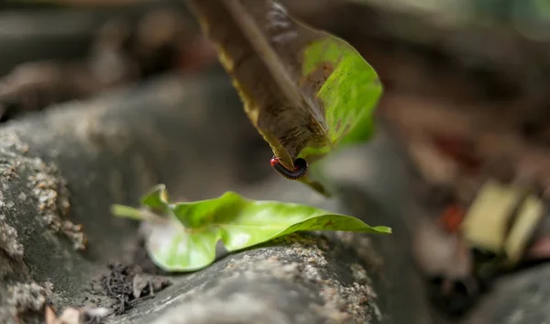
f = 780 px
Input: At what distance from the camera does the green leaf at 235,227 appear, in centimetres?
Output: About 27.4 centimeters.
